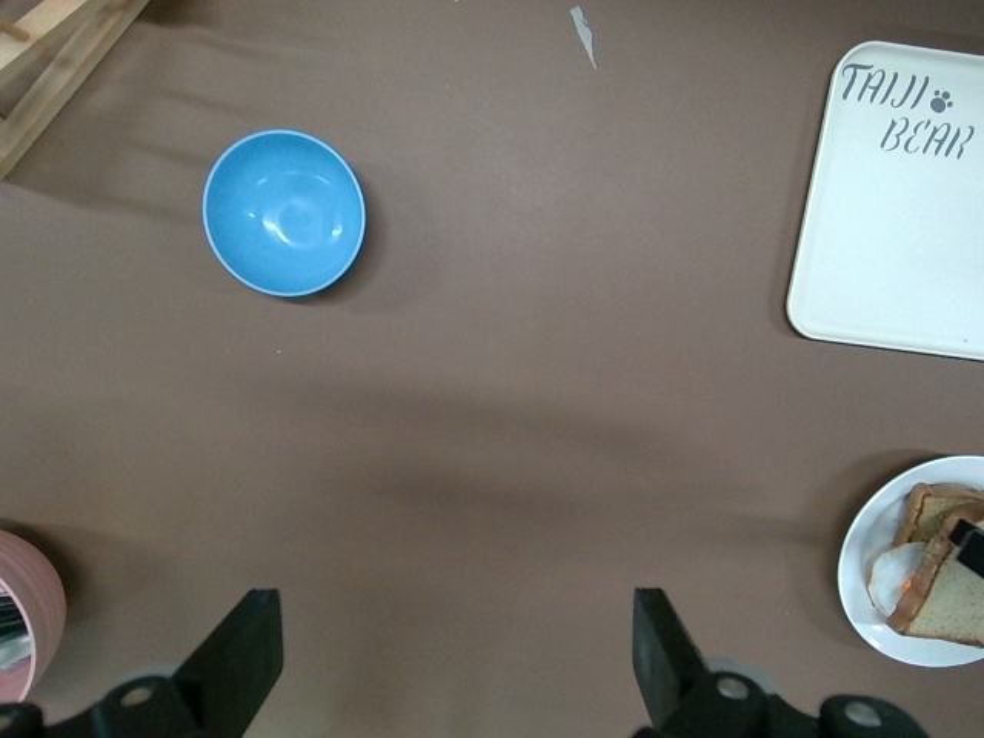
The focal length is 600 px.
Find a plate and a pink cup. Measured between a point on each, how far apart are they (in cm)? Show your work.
Plate: pixel (869, 537), depth ≈ 59.6 cm
Pink cup: pixel (28, 577), depth ≈ 53.4 cm
Difference in the image plane ≈ 80.0 cm
Depth difference = 59.6 - 53.4 = 6.2 cm
Distance = sqrt(difference in the image plane^2 + depth difference^2) = sqrt(80.0^2 + 6.2^2) = 80.2 cm
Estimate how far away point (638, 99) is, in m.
0.531
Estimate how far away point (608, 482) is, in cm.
59.2
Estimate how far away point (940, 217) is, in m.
0.552
